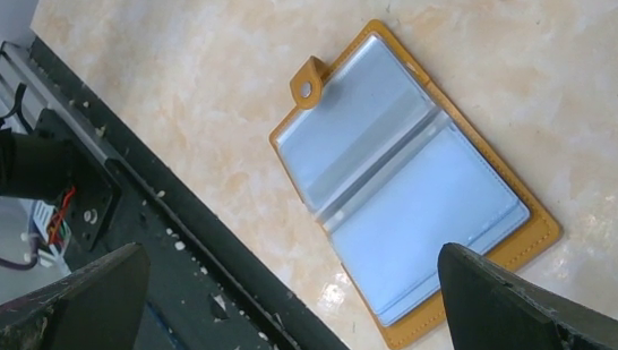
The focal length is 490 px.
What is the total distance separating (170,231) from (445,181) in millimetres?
234

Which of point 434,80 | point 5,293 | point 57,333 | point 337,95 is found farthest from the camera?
point 5,293

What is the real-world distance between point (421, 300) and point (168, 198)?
0.245 metres

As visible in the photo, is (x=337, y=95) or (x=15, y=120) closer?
(x=337, y=95)

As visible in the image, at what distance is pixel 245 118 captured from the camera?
0.355m

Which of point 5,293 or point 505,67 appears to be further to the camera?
point 5,293

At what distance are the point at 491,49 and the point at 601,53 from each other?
0.050 metres

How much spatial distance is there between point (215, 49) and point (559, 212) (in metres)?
0.276

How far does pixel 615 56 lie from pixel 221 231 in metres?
0.262

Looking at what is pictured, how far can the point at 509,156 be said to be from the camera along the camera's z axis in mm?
235

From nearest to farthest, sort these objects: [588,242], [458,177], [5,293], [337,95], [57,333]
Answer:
1. [57,333]
2. [588,242]
3. [458,177]
4. [337,95]
5. [5,293]

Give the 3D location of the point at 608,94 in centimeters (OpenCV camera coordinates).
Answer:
(13.0, -3.5, 21.3)

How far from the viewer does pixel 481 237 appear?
0.749ft

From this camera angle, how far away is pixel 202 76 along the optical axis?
0.393 metres

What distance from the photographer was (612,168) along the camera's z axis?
20.7cm

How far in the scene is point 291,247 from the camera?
0.311 meters

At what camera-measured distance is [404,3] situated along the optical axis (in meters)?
0.284

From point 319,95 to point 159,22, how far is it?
23.6 centimetres

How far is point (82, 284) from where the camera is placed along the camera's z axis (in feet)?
0.339

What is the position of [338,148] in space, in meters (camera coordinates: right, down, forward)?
(0.017, -0.015, 0.285)

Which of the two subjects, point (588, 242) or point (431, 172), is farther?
point (431, 172)

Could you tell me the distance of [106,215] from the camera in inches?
17.26

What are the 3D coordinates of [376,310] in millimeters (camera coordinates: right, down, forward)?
(35, 72, 256)
